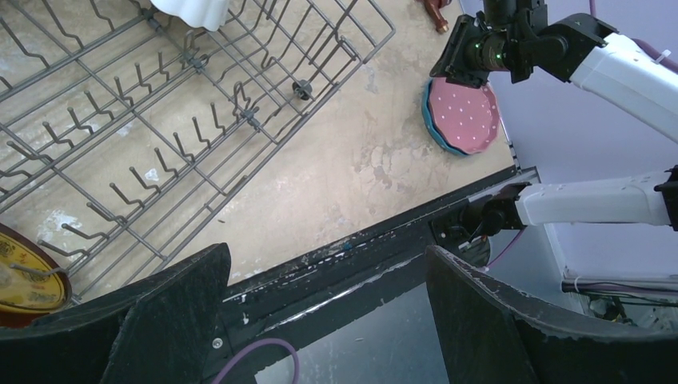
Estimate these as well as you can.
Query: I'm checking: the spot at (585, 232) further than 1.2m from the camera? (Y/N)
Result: N
